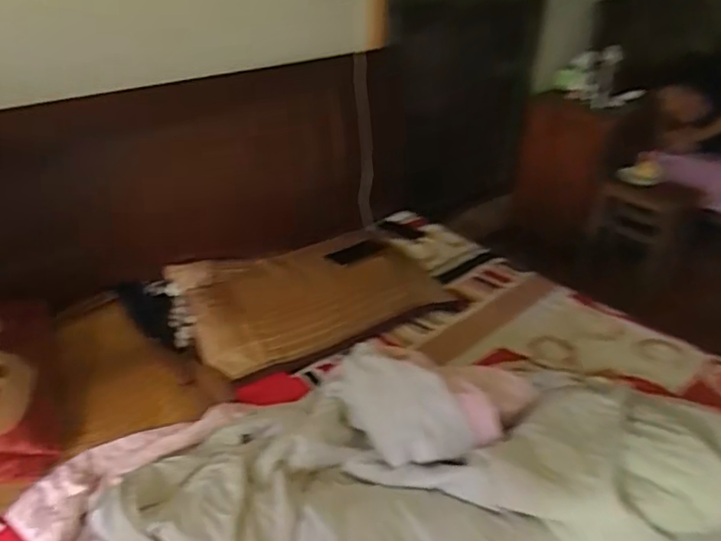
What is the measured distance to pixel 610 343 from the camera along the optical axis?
152.5 cm

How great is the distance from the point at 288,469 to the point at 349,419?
159mm

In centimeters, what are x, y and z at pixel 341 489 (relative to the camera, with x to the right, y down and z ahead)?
(-3.1, 35.7, 99.5)

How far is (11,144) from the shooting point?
1.155 metres

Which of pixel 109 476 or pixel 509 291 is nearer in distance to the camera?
pixel 109 476

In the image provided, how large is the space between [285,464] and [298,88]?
0.901 m

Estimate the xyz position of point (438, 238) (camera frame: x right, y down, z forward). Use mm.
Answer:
(241, -100, 1894)

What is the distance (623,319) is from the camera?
1573 millimetres

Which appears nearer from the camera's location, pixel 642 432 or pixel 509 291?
pixel 642 432

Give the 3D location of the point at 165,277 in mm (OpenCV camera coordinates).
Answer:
(-469, 16, 1444)

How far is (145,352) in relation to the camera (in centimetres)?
121.1

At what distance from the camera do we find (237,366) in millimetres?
1291

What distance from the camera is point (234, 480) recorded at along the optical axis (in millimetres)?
946

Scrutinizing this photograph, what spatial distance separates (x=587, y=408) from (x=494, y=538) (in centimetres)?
30.3

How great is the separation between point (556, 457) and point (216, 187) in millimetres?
998

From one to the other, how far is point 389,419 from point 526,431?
23.9 centimetres

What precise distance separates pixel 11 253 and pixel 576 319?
132.3cm

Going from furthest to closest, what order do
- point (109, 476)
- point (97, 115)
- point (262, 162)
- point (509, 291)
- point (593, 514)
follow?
point (509, 291) → point (262, 162) → point (97, 115) → point (109, 476) → point (593, 514)

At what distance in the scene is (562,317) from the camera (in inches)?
62.98

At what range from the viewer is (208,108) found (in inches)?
55.77

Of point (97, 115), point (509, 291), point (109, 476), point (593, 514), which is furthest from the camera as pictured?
point (509, 291)

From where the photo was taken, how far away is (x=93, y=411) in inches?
42.15

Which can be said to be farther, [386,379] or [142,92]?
[142,92]
